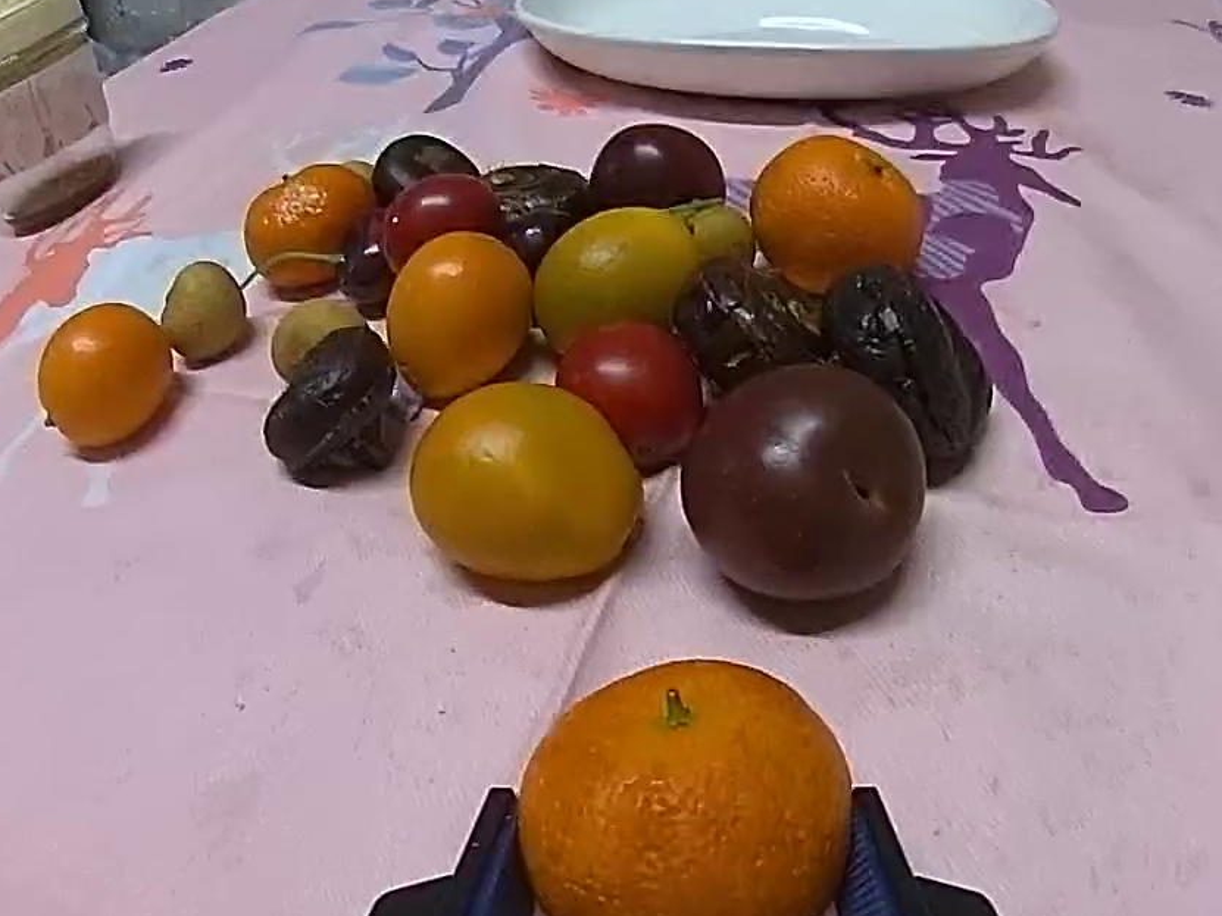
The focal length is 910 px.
Question: If you were aiming the camera, would you swing it left or right to put the smooth dark plum dead centre?
Answer: Right

Question: If one sentence says the smooth dark plum is not left of centre and another says the smooth dark plum is not right of centre, which sentence is correct, the second or the first?
Answer: The first

